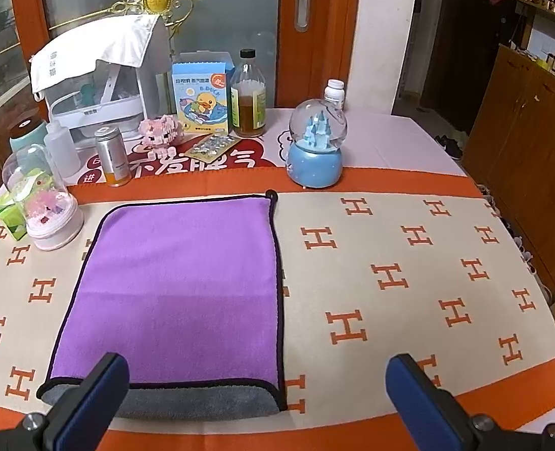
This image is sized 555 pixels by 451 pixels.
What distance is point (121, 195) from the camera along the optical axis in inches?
20.42

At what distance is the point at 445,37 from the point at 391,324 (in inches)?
132.27

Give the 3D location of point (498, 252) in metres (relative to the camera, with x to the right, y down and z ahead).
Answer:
(0.421, 0.036, 0.478)

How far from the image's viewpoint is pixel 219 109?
2.107 ft

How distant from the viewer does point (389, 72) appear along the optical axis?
77.1 cm

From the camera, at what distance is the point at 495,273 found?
17.33 inches

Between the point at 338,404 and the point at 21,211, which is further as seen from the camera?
the point at 21,211

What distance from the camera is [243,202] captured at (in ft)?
1.640

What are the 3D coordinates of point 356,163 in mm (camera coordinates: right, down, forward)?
(166, -133, 629)

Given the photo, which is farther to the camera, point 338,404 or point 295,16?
point 295,16

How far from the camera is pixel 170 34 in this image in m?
0.641

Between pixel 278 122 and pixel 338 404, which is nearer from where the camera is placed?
pixel 338 404

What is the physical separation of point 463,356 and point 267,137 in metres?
0.579

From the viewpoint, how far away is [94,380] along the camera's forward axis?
0.078 meters

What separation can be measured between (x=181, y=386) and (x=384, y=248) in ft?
1.147

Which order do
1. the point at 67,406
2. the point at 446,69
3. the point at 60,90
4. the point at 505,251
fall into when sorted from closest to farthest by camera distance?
the point at 67,406, the point at 505,251, the point at 60,90, the point at 446,69

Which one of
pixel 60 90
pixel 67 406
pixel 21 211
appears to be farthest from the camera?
pixel 60 90

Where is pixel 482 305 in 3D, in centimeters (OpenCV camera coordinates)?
(32.4, 11.2, 39.3)

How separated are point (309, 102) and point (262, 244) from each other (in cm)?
25.5

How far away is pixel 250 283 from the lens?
1.295 feet

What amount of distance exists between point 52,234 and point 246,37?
649mm

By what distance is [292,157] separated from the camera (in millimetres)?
527

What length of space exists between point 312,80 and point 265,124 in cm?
20.9
